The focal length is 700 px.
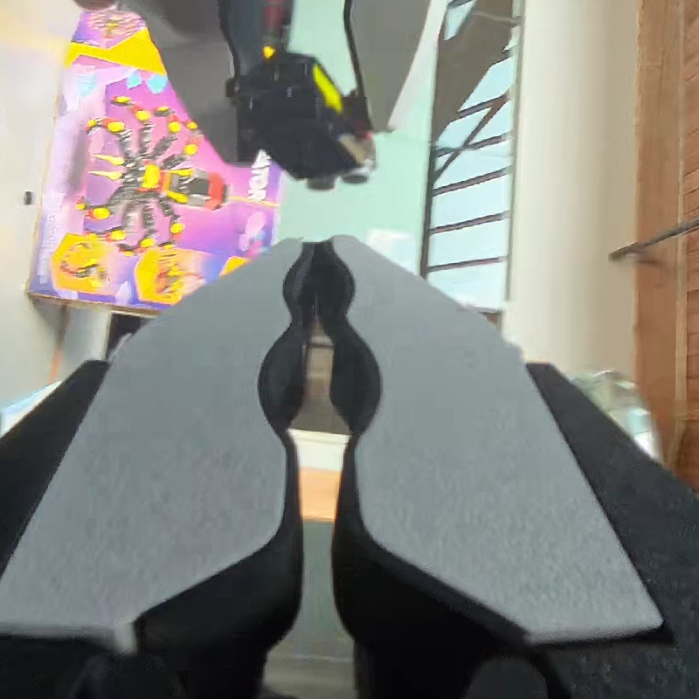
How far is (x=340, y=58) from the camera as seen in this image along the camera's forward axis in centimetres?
419.9

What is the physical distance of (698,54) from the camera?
173.16 inches

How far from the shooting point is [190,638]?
0.223 feet

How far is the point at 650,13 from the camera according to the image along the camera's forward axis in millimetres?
4586

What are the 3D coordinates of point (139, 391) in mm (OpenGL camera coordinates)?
(-27, -5, -89)

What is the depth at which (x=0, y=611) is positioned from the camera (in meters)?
0.065

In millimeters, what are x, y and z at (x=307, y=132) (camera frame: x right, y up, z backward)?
(-8, 41, -128)

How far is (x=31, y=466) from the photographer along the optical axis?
0.078 m

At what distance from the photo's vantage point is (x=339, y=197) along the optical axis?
419.9 cm

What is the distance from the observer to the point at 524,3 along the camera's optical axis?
447.6 centimetres

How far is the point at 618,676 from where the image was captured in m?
0.064

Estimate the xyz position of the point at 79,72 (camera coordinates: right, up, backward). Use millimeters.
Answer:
(-165, 171, -408)
